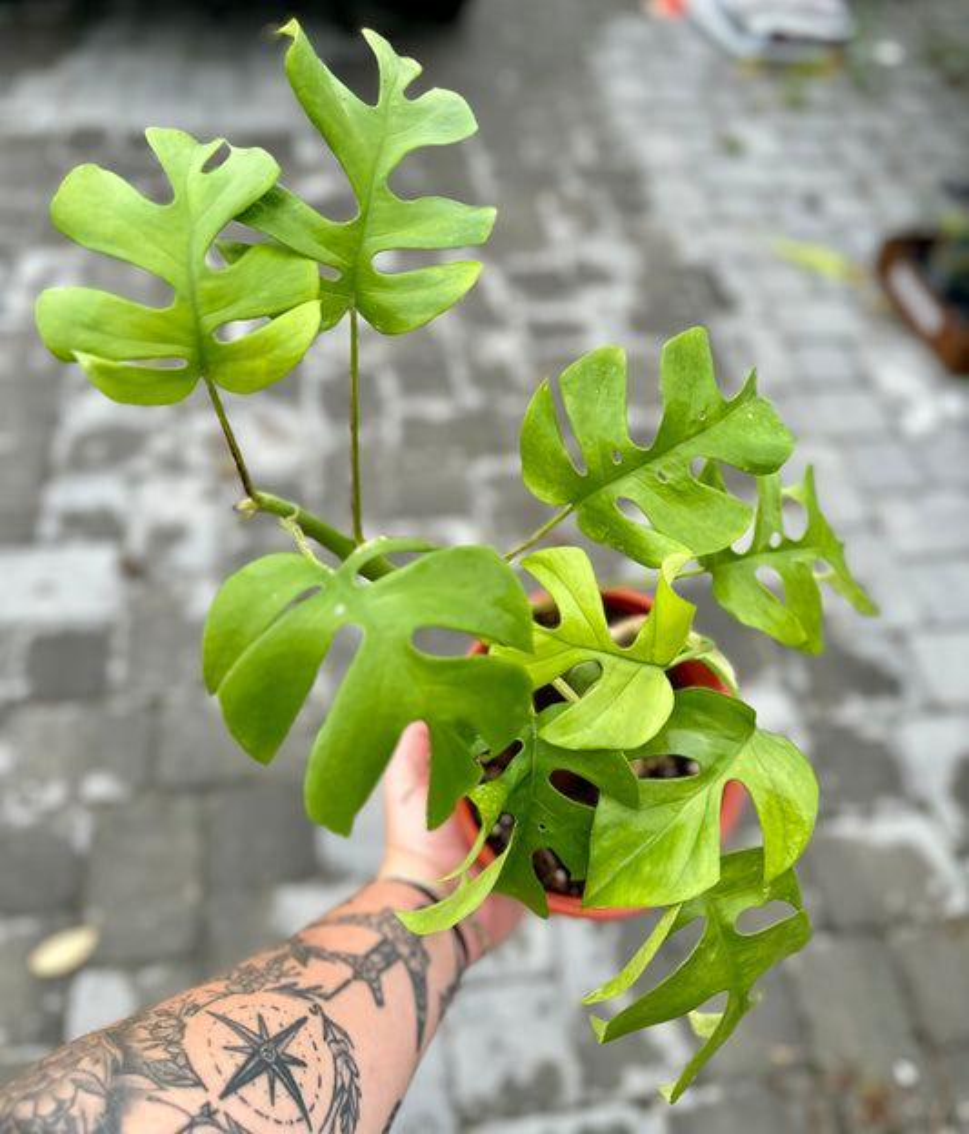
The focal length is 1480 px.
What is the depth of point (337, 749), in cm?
52.2
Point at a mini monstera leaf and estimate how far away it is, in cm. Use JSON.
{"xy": [382, 667], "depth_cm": 52.8}
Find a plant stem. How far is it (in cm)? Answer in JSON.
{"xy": [355, 426], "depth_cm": 62.1}
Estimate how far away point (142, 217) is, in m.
0.571
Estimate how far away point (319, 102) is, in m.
0.593
